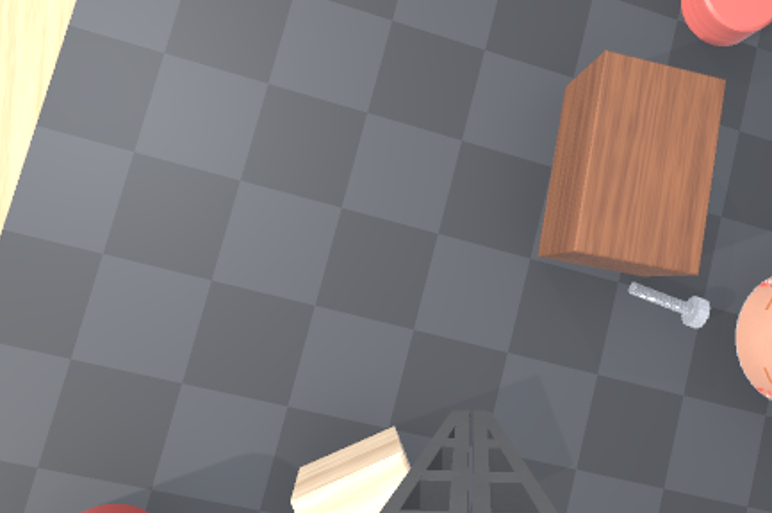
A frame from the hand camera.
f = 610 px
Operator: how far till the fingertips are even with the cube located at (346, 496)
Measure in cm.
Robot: Approximately 5.5 cm.
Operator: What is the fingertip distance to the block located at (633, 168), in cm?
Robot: Approximately 13.8 cm.
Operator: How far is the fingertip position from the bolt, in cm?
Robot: Approximately 17.2 cm.
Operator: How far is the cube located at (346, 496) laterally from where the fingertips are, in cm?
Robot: 4.5 cm left.
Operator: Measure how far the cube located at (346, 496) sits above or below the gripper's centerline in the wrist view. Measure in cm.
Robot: 6.6 cm down.
